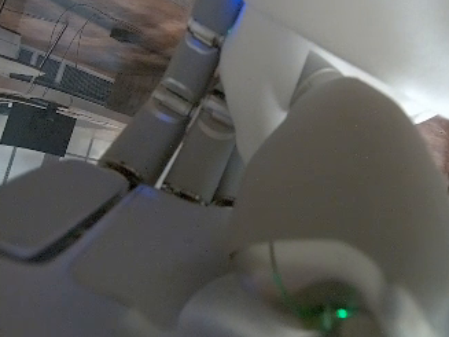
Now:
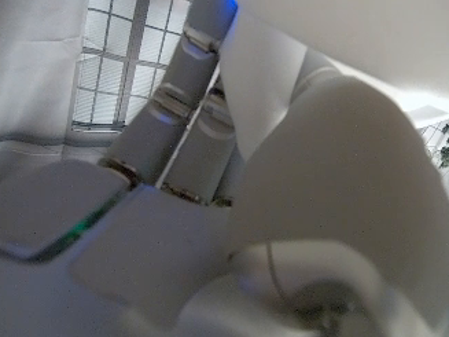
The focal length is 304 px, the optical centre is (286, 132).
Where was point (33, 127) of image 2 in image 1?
out of view
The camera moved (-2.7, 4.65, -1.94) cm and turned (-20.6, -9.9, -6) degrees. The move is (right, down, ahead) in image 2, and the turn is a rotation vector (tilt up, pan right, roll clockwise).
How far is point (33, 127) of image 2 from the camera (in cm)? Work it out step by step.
Match in image 1: out of view, so can't triangulate
Depth ~ 52.6 cm
